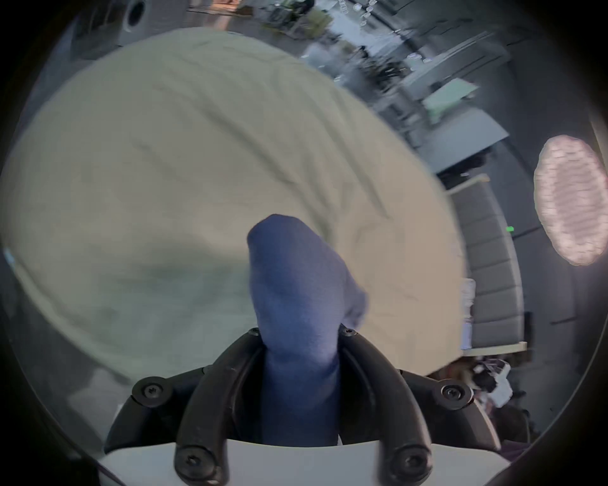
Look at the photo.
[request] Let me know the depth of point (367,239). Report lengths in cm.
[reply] Roughly 31.7cm
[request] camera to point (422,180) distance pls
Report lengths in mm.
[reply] Roughly 686mm
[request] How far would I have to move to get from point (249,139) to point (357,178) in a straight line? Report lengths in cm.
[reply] Roughly 23.8cm
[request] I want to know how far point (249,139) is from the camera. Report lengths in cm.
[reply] Roughly 24.9cm
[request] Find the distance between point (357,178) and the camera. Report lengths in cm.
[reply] Roughly 36.7cm
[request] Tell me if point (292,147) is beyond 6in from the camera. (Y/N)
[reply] Y
